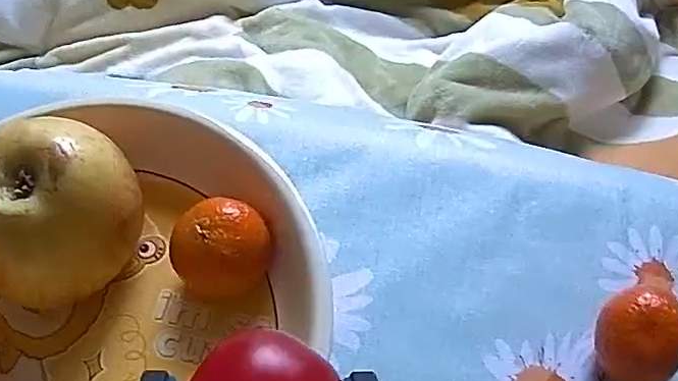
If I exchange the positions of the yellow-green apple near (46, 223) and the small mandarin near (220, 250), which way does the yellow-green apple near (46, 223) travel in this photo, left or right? right
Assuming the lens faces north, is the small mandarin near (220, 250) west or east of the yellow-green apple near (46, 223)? east
